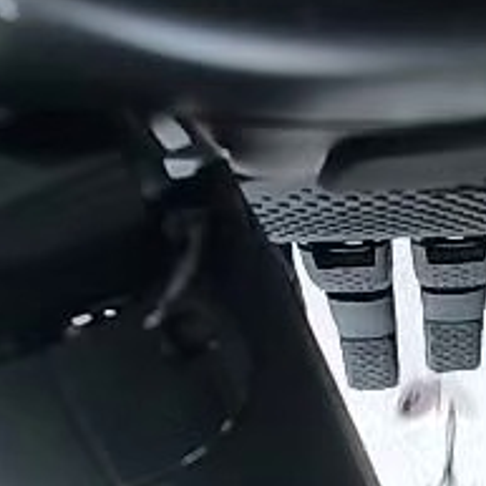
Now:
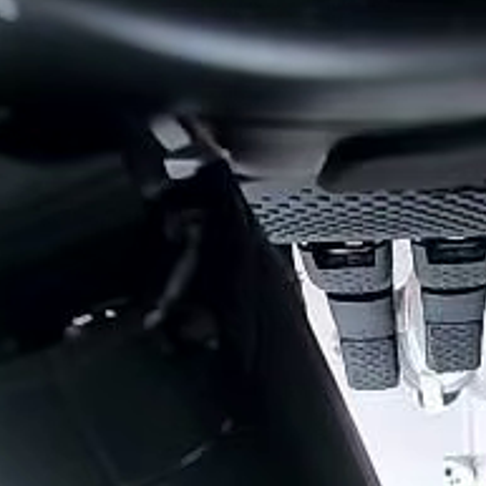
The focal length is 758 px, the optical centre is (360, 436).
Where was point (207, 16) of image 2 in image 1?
on the gripper
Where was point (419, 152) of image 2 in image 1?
on the gripper
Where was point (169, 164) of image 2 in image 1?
on the gripper
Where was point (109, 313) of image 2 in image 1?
on the gripper
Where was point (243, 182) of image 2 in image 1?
on the gripper
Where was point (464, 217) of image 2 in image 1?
on the gripper
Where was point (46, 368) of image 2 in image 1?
on the gripper
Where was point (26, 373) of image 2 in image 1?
on the gripper
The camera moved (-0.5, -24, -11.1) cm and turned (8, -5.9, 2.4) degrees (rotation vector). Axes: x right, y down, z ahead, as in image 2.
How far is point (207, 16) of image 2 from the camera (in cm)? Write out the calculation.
In image 1: it moves with the camera, so can't triangulate
Estimated depth ≈ 4.7 cm
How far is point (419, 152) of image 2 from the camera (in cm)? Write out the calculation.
In image 1: it moves with the camera, so can't triangulate
Estimated depth ≈ 6.2 cm
